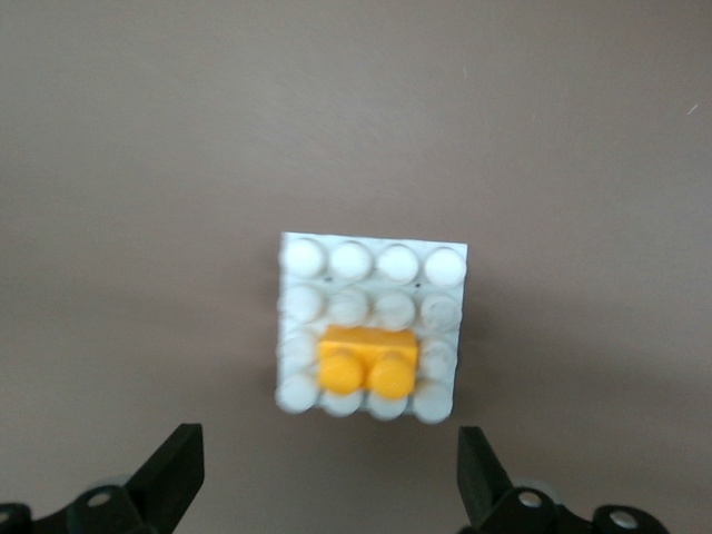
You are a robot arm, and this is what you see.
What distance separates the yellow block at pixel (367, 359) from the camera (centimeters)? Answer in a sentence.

The yellow block at pixel (367, 359) is at a depth of 27.1cm.

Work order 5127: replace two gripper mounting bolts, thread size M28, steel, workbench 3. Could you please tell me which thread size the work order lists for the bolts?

M28

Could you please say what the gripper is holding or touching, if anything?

The gripper does not appear to be holding or touching anything.

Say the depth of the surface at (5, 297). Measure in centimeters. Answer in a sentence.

In camera coordinates, the surface at (5, 297) has a depth of 32.1cm.

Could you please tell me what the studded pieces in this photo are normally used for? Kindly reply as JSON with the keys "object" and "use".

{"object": "toy building bricks", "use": "snapping together to build models and structures"}

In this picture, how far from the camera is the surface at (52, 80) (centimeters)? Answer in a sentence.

The image puts the surface at (52, 80) at a depth of 29.5cm.

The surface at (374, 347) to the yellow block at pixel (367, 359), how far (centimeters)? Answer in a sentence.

The straight-line distance between the surface at (374, 347) and the yellow block at pixel (367, 359) is 0.9cm.

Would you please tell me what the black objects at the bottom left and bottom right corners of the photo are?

The gripper's fingers

